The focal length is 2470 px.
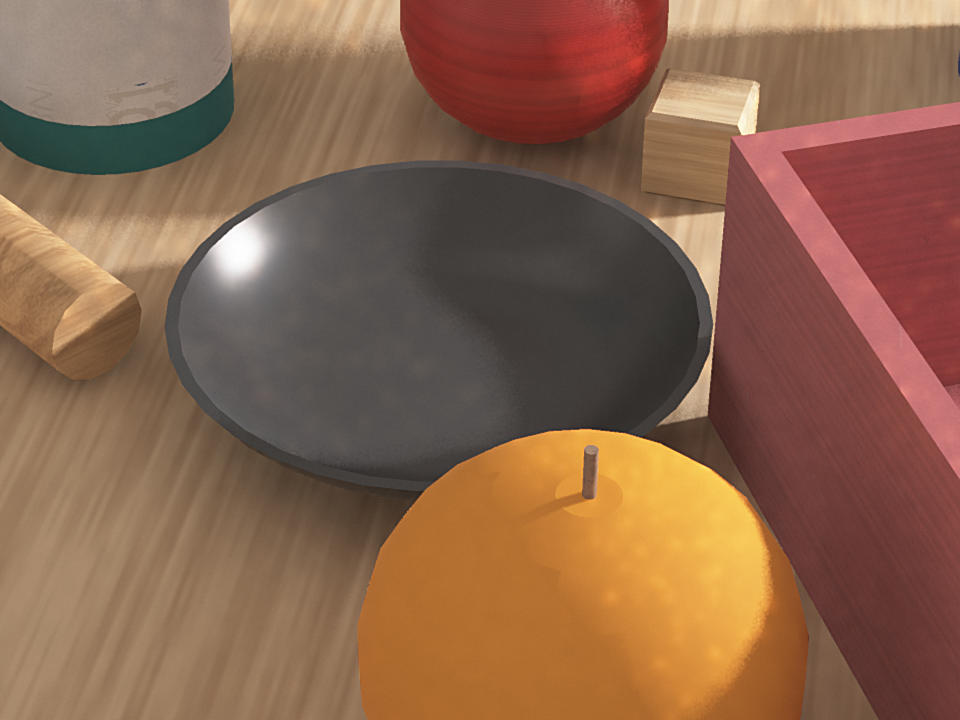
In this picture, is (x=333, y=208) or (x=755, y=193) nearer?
(x=755, y=193)

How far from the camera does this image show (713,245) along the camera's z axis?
2.008 feet

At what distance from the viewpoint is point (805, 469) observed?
1.650 ft

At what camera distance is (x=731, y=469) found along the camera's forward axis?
54.5 cm

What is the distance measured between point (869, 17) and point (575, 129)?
120 millimetres

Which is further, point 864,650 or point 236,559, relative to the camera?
point 236,559

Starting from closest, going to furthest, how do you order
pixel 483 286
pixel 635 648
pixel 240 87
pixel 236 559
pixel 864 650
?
pixel 635 648, pixel 864 650, pixel 236 559, pixel 483 286, pixel 240 87

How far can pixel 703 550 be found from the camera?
0.42 m

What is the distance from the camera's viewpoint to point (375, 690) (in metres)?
0.43

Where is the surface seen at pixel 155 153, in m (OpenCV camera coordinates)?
(-0.083, -0.053, 0.634)

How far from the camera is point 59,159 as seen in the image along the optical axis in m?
0.63

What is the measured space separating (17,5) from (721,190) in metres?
0.18

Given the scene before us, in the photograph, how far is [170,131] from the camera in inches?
24.92

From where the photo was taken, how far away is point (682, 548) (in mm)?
418

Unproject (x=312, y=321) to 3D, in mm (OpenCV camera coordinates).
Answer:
(-39, -9, 578)

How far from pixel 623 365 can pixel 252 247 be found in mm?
92

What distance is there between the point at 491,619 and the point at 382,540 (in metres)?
0.12

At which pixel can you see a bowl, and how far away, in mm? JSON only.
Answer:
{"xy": [433, 320], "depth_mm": 580}
